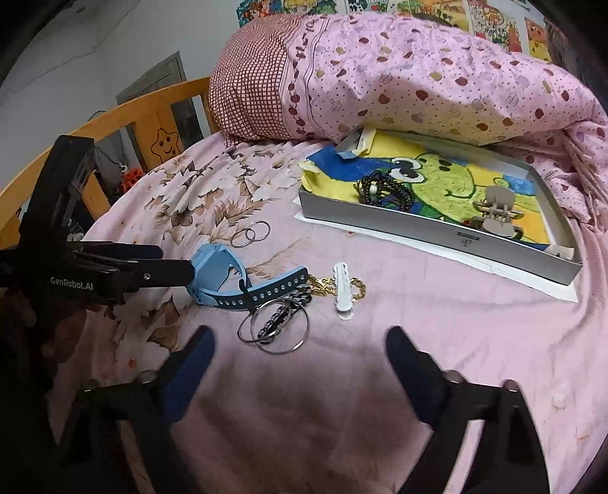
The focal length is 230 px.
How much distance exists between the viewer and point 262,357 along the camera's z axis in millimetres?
156

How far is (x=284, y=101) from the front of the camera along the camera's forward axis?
0.35 metres

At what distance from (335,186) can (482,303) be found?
0.745 ft

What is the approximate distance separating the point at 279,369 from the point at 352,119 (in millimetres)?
386

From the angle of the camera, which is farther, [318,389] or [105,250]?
[105,250]

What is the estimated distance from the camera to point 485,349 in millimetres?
125

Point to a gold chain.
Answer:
[323, 285]

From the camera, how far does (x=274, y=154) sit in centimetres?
43.1

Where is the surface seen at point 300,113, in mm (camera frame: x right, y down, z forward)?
(0, -271, 356)

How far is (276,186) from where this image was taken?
0.33 metres

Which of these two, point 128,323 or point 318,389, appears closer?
point 318,389

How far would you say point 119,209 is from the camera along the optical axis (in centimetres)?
32.9

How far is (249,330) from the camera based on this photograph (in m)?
0.17

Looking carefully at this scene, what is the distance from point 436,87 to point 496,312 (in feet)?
0.96

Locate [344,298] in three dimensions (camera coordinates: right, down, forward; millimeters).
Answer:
(34, 25, 176)

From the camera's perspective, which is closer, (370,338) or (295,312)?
(370,338)

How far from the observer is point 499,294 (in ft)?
0.50

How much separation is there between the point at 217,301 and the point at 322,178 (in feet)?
0.66
